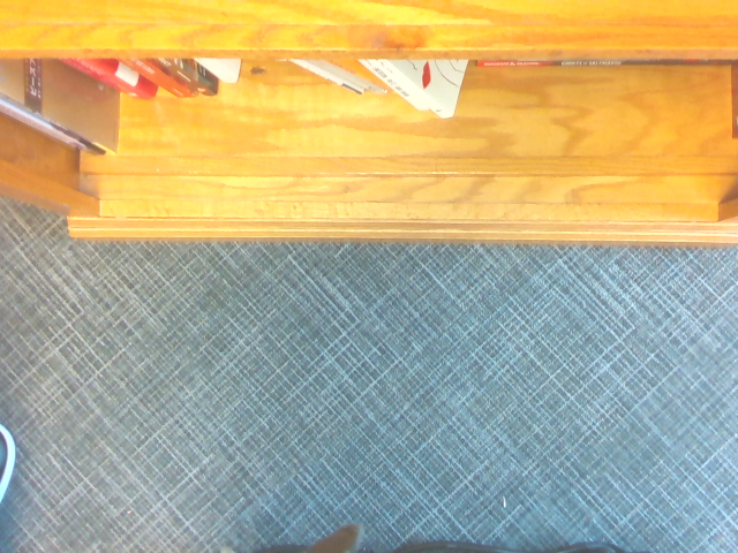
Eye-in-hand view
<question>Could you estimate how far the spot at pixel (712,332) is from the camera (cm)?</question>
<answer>about 91.5 cm</answer>
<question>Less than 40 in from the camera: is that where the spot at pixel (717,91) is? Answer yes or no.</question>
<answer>yes</answer>
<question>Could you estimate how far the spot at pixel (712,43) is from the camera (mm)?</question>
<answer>about 445 mm</answer>
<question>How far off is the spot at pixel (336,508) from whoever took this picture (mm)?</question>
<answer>about 918 mm</answer>
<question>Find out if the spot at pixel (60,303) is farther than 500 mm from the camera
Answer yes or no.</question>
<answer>yes</answer>
